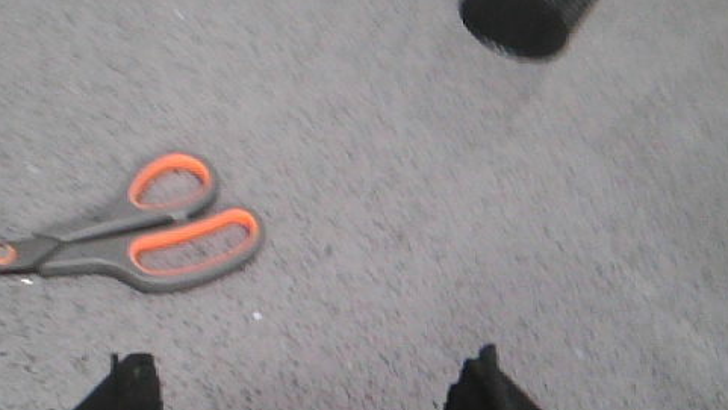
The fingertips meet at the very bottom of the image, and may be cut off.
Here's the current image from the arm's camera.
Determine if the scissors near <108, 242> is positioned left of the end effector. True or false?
True

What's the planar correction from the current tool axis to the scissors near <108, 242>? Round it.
The gripper should go 9 cm to the left and 7 cm down.

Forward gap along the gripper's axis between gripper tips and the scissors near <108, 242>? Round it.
I'd say 22 cm.

